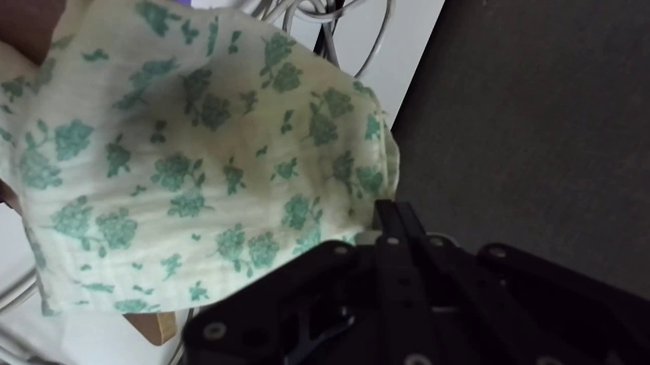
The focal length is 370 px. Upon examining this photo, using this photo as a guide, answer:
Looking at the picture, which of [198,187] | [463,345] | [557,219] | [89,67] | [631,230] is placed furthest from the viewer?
[557,219]

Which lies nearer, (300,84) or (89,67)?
(89,67)

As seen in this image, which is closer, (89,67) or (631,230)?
(89,67)

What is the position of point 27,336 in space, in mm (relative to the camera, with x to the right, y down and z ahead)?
(-332, 172, 420)

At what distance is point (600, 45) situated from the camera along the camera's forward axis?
0.385 metres

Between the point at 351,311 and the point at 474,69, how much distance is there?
0.450 metres

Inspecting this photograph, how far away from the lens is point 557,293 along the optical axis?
0.103m

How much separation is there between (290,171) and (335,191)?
22mm

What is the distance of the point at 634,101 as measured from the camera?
36.3 centimetres

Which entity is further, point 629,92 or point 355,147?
point 629,92

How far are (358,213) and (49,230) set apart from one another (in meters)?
0.122

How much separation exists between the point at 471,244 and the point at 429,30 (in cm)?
29.9

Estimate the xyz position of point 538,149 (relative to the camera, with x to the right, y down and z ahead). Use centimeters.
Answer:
(24.4, -3.8, 42.7)

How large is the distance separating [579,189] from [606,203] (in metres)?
0.028

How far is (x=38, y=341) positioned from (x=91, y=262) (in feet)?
1.303

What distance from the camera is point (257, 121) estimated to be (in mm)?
162

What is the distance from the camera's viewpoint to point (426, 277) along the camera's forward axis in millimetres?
118

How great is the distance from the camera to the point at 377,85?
51.9 cm

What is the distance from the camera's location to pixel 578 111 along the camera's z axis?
0.399 meters

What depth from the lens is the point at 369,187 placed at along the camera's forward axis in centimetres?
16.7

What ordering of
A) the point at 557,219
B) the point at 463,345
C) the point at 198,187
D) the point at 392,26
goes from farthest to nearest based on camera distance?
the point at 392,26 > the point at 557,219 > the point at 198,187 > the point at 463,345

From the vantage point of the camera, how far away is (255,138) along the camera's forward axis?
6.40 inches

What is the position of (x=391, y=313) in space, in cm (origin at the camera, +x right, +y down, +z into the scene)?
(1.5, 3.0, 8.4)
